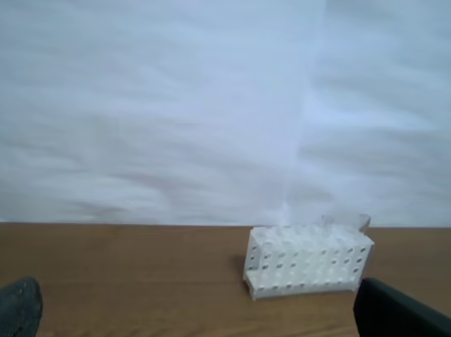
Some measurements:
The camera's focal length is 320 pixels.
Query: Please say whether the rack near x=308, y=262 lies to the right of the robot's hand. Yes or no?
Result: Yes.
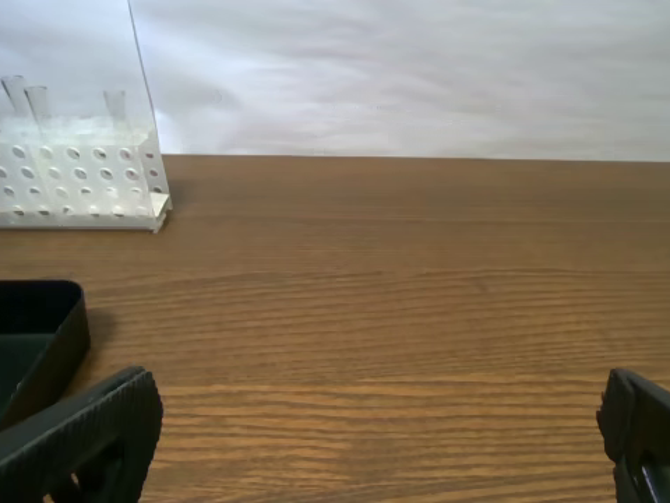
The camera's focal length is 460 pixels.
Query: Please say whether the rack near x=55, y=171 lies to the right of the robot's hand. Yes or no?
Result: No.
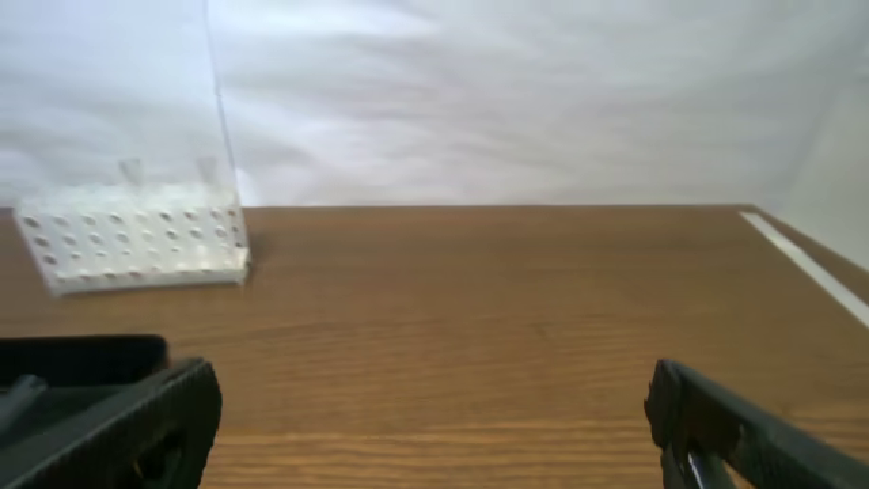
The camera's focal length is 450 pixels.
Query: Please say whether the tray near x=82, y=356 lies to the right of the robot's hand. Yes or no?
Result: No.
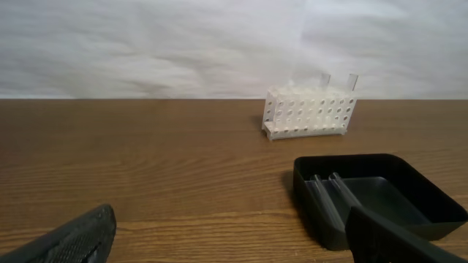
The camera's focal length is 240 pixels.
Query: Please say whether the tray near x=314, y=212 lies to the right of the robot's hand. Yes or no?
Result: Yes.
